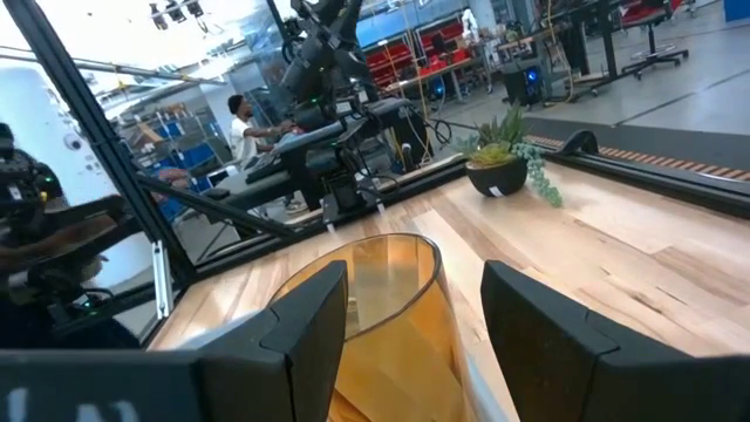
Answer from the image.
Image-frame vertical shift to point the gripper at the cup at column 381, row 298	down
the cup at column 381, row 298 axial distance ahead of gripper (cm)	7.1
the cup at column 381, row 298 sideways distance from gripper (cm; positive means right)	-0.9
